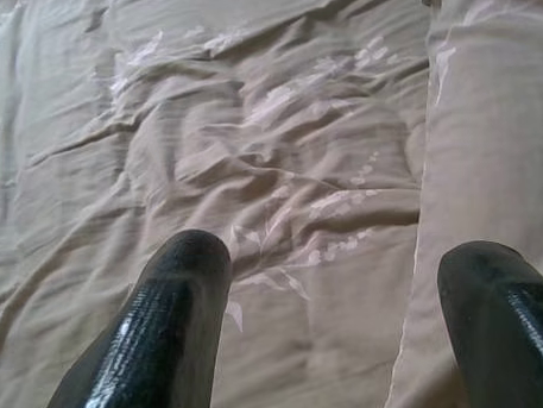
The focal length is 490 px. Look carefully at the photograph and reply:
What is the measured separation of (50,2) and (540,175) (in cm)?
80.6

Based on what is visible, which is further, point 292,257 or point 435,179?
point 292,257

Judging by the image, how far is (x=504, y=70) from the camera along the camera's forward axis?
0.345 metres

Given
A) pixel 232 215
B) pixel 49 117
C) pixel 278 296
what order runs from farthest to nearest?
pixel 49 117 → pixel 232 215 → pixel 278 296

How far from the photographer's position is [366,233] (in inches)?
16.35

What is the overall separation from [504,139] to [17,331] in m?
0.446

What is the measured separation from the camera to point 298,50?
590 mm

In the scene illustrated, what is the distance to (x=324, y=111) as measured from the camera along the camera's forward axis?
52.0 cm

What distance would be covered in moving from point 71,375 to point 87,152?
0.554m

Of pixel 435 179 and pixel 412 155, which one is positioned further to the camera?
pixel 412 155

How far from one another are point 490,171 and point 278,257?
195mm

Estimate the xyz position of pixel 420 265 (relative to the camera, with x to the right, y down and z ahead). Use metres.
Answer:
(0.102, 0.043, 0.319)

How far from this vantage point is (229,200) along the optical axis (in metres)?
0.475

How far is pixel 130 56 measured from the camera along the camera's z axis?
670mm

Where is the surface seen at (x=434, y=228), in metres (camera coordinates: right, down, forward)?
(0.111, 0.017, 0.318)

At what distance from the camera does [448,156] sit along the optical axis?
1.121 feet

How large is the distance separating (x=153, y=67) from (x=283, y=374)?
1.458ft

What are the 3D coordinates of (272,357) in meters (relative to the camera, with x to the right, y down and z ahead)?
(0.001, 0.122, 0.371)

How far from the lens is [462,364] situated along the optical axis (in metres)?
0.090

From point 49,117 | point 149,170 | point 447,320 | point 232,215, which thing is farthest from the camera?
point 49,117

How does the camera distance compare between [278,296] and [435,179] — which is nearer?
[435,179]

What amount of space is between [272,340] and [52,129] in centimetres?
41.8

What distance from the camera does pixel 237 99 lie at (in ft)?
1.865
